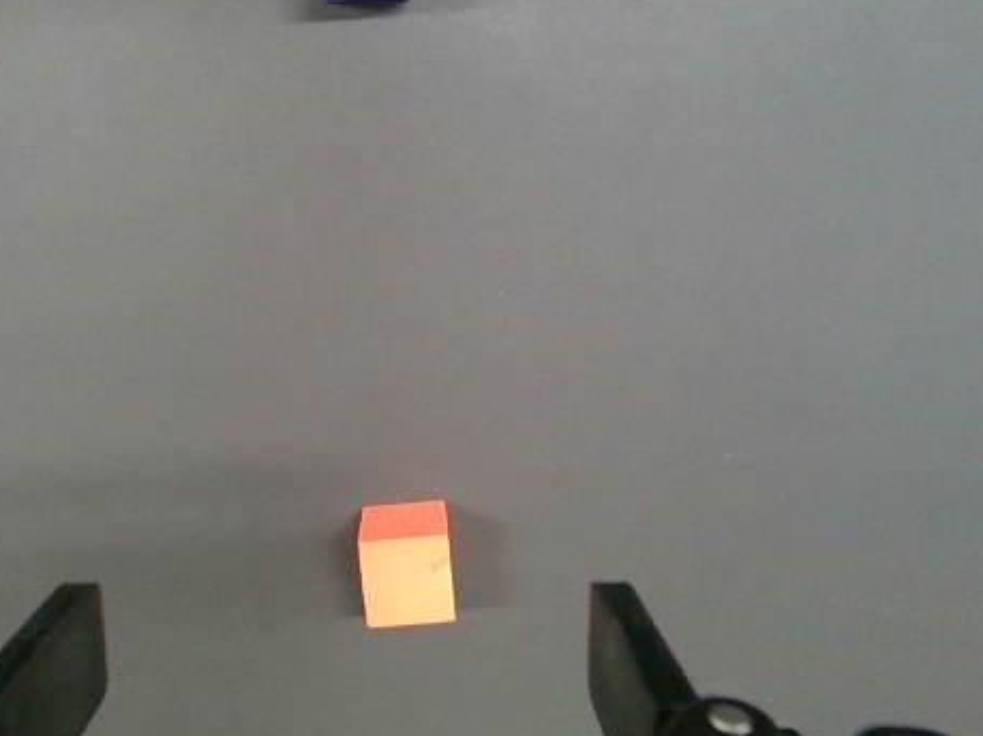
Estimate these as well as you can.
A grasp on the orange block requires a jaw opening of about 6.0 centimeters.
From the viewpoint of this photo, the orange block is 55.6 centimeters away.
